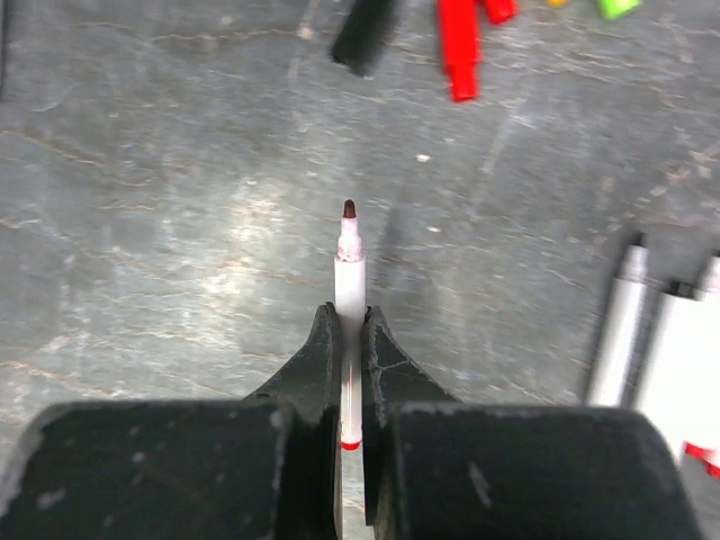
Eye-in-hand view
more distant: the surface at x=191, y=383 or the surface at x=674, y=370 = surface at x=191, y=383
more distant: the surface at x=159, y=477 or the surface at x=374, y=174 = surface at x=374, y=174
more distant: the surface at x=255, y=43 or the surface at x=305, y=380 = surface at x=255, y=43
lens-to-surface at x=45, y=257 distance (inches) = 6.8
